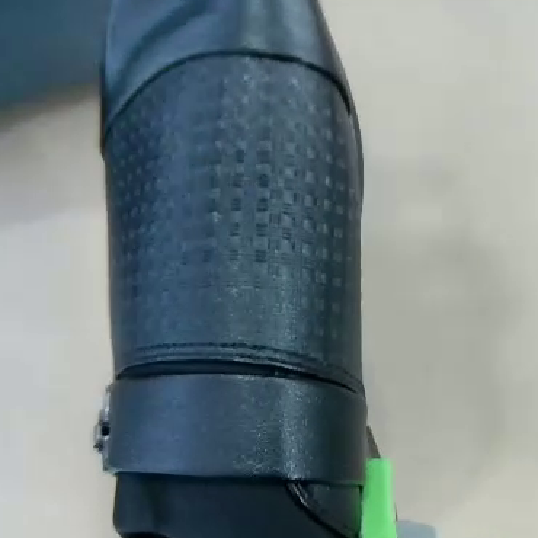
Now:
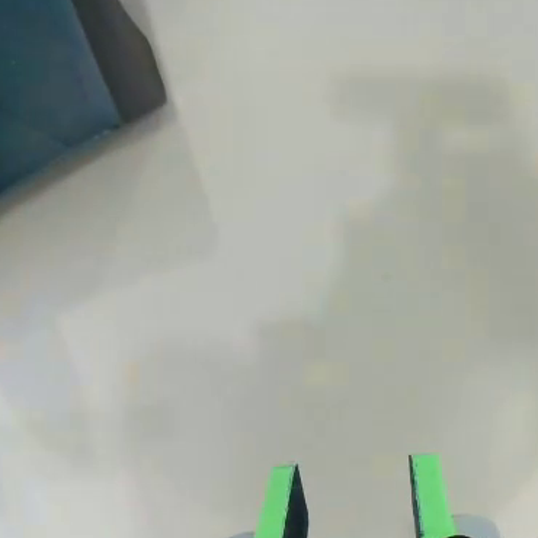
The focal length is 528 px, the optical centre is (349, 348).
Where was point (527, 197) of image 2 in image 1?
[499, 206]
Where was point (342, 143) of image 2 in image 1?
[370, 129]
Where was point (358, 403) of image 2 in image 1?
hidden
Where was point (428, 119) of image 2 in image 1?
[439, 130]
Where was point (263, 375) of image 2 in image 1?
hidden
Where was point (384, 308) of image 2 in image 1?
[368, 266]
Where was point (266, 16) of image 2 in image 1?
[340, 20]
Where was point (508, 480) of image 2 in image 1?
[436, 444]
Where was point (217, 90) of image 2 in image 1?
hidden
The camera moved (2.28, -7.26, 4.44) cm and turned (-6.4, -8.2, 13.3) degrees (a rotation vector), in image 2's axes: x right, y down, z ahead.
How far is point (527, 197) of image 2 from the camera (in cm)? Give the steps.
In image 1: (499, 206)
Lens distortion: too large to triangulate
Depth ≈ 24.3 cm
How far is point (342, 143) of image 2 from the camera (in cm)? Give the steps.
In image 1: (370, 129)
Lens distortion: too large to triangulate
Depth ≈ 24.1 cm
